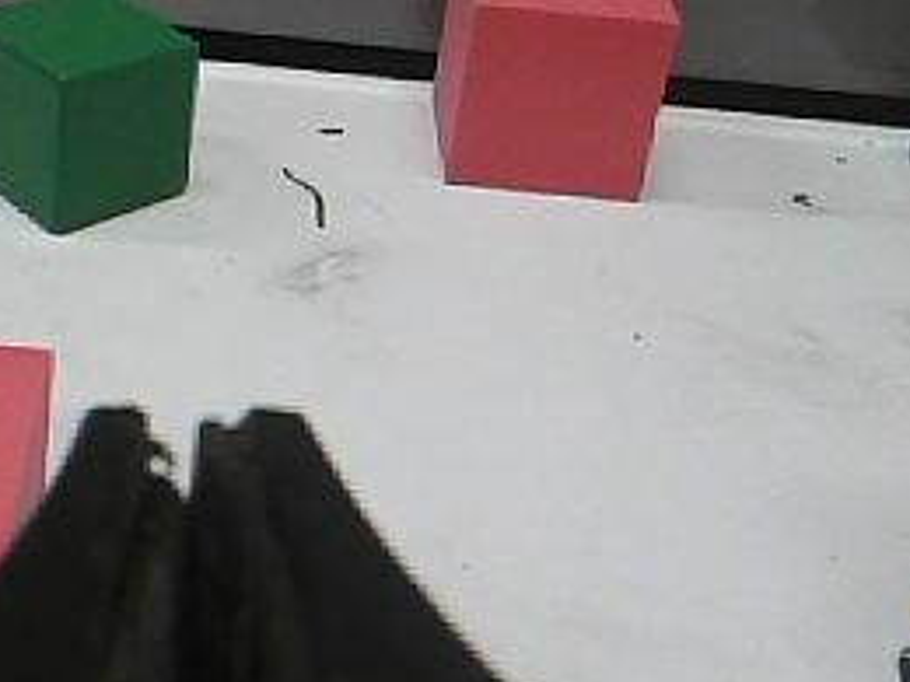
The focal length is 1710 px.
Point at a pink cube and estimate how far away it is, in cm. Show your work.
Position in the image: (554, 61)
Endpoints: (442, 52), (668, 77)
Size in pixels = √((668 - 442)² + (77 - 52)²) = 227 px
Actual size ≈ 6.7 cm
Depth = focal length · actual size / size in pixels = 1710 · 6.7 / 227 = 50.5 cm
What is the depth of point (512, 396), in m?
0.428
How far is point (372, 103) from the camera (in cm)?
56.3
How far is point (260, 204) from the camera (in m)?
0.501
